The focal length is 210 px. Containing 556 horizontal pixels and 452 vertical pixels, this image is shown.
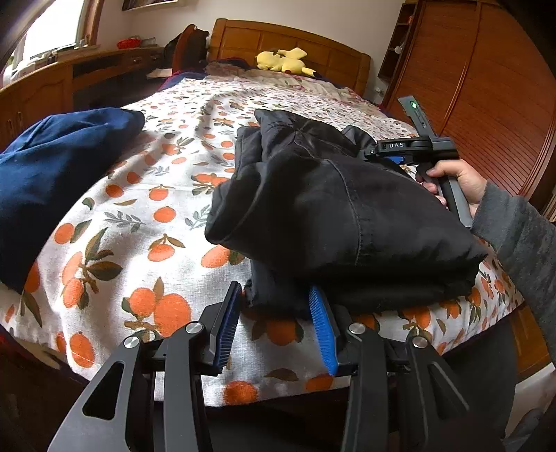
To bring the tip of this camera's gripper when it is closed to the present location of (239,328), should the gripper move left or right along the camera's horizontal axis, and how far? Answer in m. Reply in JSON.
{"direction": "left", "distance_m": 0.021}

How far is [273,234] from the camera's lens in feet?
0.351

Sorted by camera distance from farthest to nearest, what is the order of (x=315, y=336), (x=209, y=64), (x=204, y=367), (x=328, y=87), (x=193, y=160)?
(x=328, y=87), (x=209, y=64), (x=193, y=160), (x=315, y=336), (x=204, y=367)

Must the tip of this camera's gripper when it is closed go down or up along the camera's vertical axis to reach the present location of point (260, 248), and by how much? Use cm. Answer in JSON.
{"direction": "up", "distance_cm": 2.7}

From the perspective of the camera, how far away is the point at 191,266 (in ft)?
0.441

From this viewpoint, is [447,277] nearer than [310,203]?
No

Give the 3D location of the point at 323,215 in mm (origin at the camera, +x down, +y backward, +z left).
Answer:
(-10, -116, -25)

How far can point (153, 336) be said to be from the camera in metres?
0.100

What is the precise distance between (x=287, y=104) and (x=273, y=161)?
2.245 feet

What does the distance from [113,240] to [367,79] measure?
244.9 cm

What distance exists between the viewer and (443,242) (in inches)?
4.66

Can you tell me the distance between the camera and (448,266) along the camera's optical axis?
0.122m

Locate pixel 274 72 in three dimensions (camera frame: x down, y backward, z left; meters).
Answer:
(-1.221, -1.292, 0.018)

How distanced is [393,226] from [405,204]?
0.032 metres

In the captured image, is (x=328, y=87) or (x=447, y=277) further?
(x=328, y=87)

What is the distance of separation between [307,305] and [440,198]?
0.926 ft

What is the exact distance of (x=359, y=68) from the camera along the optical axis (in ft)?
4.959

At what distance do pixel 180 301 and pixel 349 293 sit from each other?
10.5 cm

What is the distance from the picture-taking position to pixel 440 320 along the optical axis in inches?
6.12

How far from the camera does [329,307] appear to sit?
0.304ft

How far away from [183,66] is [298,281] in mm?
1408

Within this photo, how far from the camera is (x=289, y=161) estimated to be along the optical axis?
0.388ft

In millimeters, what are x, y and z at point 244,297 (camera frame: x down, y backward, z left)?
(38, -124, 20)

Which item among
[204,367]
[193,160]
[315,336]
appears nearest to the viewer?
[204,367]

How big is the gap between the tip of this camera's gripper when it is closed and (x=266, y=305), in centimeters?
1.6

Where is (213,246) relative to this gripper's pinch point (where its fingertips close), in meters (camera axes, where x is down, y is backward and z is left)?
(-0.025, -0.021, 0.046)
